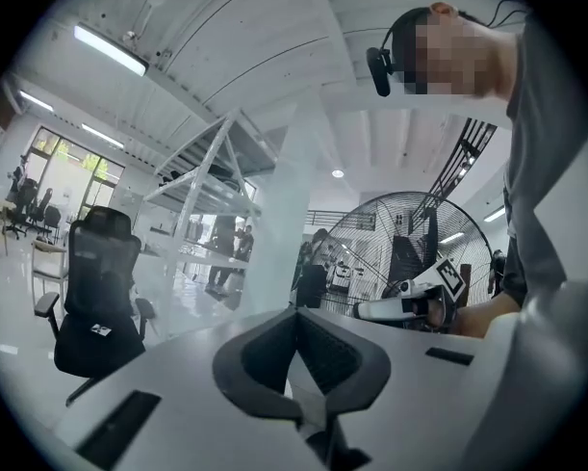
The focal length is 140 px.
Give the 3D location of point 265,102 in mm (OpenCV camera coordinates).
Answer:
(-369, -1710, 1465)

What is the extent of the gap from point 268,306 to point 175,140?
3542mm

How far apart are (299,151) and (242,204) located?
0.59 m

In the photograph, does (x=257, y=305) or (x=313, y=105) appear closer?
(x=257, y=305)

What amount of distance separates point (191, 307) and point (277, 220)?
2.945 ft

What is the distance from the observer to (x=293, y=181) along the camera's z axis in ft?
3.00

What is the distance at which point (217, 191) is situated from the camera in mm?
869

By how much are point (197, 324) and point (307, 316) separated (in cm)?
98.1

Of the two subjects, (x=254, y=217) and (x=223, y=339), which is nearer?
(x=223, y=339)

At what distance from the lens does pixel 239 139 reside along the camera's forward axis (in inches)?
35.39

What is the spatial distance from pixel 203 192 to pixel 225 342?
43.20 inches

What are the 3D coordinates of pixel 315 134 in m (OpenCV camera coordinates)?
(0.172, -0.821, 1.035)

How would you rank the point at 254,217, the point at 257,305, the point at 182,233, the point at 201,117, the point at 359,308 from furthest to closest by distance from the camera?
the point at 201,117 → the point at 254,217 → the point at 257,305 → the point at 182,233 → the point at 359,308

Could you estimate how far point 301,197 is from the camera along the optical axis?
3.153ft

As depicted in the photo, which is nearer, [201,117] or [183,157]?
[183,157]

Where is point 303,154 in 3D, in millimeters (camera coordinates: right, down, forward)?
(68, -571, 946)

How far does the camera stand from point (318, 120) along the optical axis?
1.07m

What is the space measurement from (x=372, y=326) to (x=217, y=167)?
3.955 feet

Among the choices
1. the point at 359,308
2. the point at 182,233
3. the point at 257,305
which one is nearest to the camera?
the point at 359,308

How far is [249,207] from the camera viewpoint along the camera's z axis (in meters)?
0.92

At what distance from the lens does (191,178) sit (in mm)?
623

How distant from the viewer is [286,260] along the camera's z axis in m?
0.87

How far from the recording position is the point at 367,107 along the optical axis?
1036mm
